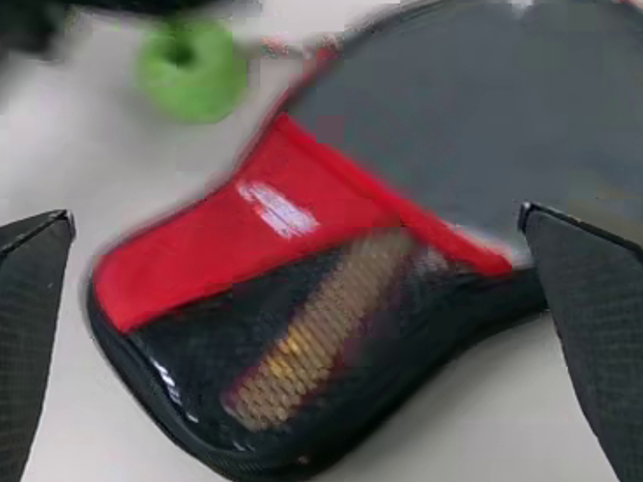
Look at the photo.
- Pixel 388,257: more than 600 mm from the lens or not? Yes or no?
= no
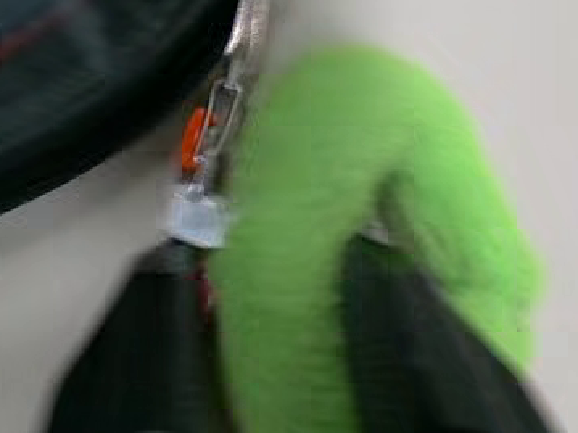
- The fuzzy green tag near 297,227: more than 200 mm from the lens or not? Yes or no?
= no
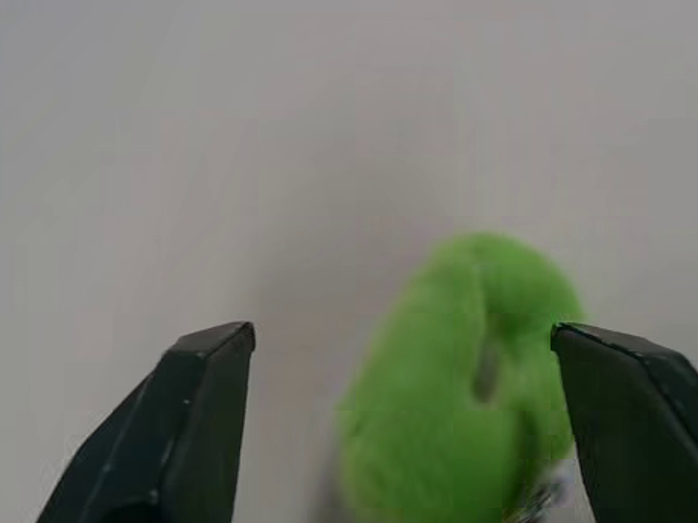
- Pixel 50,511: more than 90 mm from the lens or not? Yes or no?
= no
